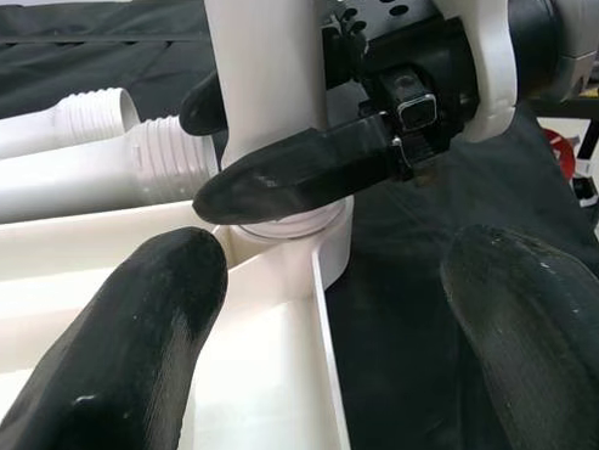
Prompt: Please determine how far apart the upright white leg seen at <258, 54> and the white tabletop seen at <46, 298> are. Answer in a sentence.
Response: The upright white leg seen at <258, 54> and the white tabletop seen at <46, 298> sit about 13.4 cm from each other.

Prompt: Find the distance between pixel <314, 384> and the camera. Answer in a sentence.
Response: The depth of pixel <314, 384> is 17.8 cm.

Prompt: Looking at this photo, what's the depth of the upright white leg seen at <258, 54>? Answer in a sentence.
Response: The upright white leg seen at <258, 54> sits 16.1 cm from the camera.

Prompt: Which sits in front relative to the camera, the white tabletop seen at <46, 298> or pixel <519, 158>? Answer in a sentence.
Response: Between the white tabletop seen at <46, 298> and pixel <519, 158>, the one that comes first in depth is the white tabletop seen at <46, 298>.

Prompt: which one is more distant pixel <219, 404> or pixel <490, 344>
Answer in a sentence.
Response: Between pixel <219, 404> and pixel <490, 344>, the more distant from the lens is pixel <219, 404>.

Prompt: What's the depth to pixel <204, 128>? Answer in a sentence.
Response: Pixel <204, 128> is at a depth of 21.8 cm.

Prompt: Depth reading at pixel <515, 56>? Answer in a sentence.
Response: From the viewpoint of this photo, pixel <515, 56> is 16.9 cm away.

Prompt: what depth is pixel <191, 66> at
Answer in a sentence.
Response: Pixel <191, 66> is at a depth of 39.6 cm.

